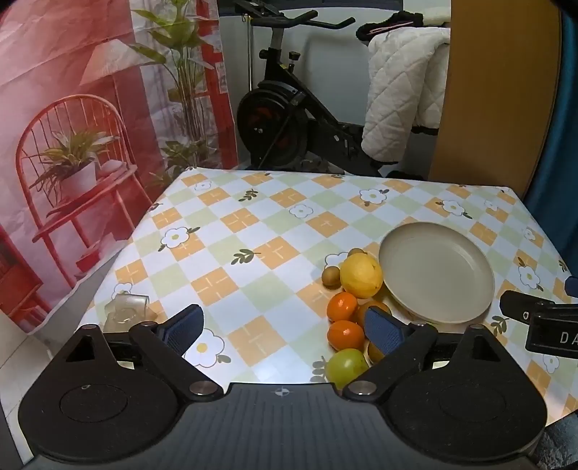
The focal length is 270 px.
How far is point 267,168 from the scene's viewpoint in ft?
4.984

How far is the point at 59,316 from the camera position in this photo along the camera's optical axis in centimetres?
72.4

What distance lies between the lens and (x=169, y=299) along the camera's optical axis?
14.58 inches

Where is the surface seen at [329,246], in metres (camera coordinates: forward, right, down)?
(0.431, 0.076, 0.002)

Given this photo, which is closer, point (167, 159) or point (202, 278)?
point (202, 278)

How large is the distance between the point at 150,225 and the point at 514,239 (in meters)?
0.752

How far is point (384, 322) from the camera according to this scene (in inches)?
4.59

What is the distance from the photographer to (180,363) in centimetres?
6.9

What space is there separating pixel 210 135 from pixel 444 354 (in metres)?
1.172

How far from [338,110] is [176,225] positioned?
1.242 metres

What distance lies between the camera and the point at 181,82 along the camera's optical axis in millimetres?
839

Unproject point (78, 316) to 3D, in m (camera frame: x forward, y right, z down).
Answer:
(0.804, -0.790, 0.276)

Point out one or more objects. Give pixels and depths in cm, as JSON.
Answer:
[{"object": "green apple", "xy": [346, 366], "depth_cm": 24.9}, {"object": "yellow lemon", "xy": [361, 274], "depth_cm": 32.0}, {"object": "printed red backdrop", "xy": [72, 144], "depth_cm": 61.0}]

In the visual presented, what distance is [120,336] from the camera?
8.5 cm

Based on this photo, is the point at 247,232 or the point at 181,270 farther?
the point at 247,232

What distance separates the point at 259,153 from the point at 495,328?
142.8 cm

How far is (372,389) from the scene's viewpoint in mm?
58
